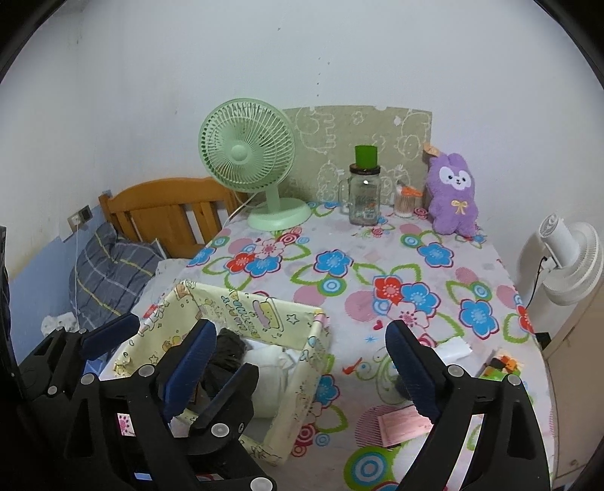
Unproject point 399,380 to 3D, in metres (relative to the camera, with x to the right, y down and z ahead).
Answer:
(0.123, 0.150, 0.242)

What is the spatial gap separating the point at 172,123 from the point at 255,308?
768 millimetres

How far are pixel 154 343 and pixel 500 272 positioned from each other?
0.617 meters

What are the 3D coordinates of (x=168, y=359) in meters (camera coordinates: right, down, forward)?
(-0.054, 0.041, 0.078)

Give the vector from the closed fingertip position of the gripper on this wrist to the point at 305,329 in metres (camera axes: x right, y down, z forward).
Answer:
(0.005, 0.040, 0.118)

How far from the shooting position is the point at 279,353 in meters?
0.258

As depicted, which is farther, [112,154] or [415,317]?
[112,154]

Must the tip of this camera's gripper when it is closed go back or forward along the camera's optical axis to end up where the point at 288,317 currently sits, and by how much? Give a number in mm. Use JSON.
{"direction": "forward", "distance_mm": 116}

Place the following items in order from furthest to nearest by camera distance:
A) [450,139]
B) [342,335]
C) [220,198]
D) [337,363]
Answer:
[220,198] > [450,139] > [342,335] > [337,363]

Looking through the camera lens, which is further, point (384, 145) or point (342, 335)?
point (384, 145)

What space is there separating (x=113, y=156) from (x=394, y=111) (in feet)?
3.888

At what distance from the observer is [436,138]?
482mm

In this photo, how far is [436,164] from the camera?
48.0 cm

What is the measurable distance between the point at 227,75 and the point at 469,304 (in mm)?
819

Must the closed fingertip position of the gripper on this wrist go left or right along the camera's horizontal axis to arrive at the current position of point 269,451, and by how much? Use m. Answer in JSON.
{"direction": "left", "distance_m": 0.023}

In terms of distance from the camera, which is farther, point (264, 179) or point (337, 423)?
point (264, 179)

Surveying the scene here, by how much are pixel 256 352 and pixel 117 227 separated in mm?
1264

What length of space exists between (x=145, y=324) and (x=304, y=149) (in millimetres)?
582

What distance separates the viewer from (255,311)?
25.9 cm

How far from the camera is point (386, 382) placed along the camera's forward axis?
0.243 metres

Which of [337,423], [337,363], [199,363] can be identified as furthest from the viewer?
[337,363]

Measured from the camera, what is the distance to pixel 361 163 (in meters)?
0.472

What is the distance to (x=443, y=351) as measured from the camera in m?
0.241

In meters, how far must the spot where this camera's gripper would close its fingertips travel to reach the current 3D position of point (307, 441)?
0.175

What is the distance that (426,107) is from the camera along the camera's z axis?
44.1 cm

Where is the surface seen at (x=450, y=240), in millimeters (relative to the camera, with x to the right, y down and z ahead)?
(352, -44, 463)

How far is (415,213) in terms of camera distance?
1.891ft
